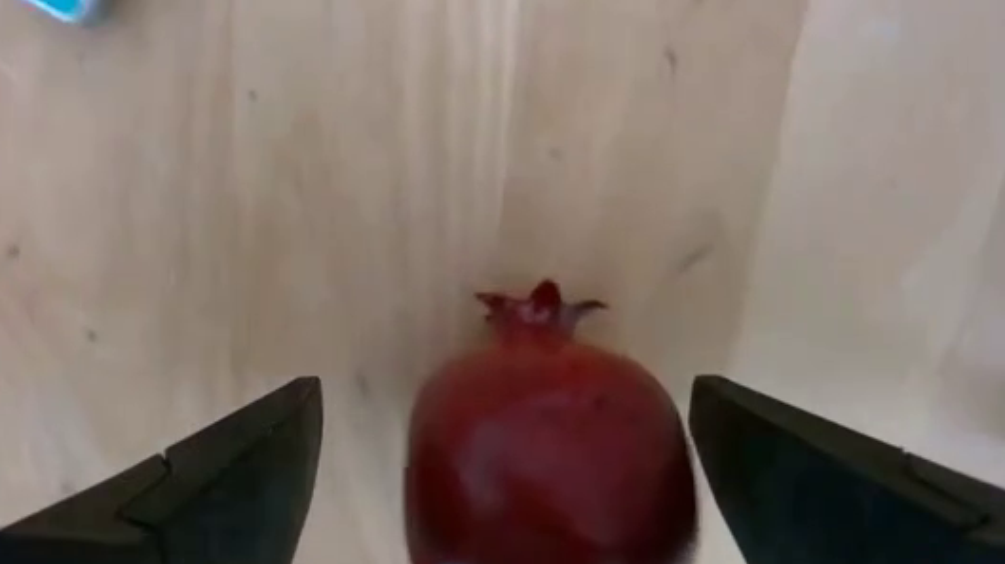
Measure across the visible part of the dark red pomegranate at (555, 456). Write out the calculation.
Real size ~ 4.2 cm
Edge pixels: (407, 456), (688, 456)
Apparent size = 688 - 407 = 281 px
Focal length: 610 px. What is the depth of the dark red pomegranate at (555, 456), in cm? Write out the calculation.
Depth = focal length * real size / apparent size = 610 * 4.2 / 281 = 9.1 cm
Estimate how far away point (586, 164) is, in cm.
10.7
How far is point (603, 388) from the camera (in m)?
0.09
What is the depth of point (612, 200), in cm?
11.0
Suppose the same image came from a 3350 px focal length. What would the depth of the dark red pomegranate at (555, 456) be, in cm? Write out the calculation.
Depth = focal length * real size / apparent size = 3350 * 4.2 / 281 = 50.1 cm
